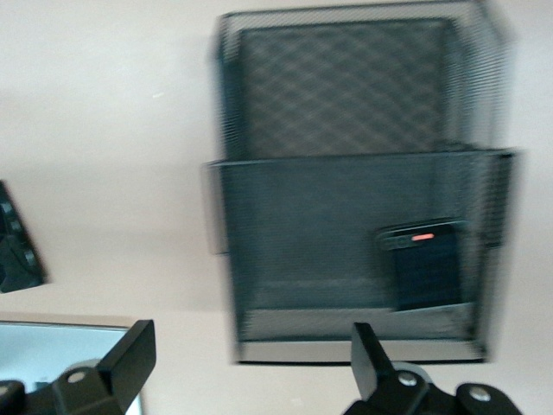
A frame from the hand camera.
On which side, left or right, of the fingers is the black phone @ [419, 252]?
Right.

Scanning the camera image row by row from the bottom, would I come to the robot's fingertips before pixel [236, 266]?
Yep.

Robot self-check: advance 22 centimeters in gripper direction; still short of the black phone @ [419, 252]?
nope

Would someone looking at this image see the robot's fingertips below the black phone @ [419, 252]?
Yep.

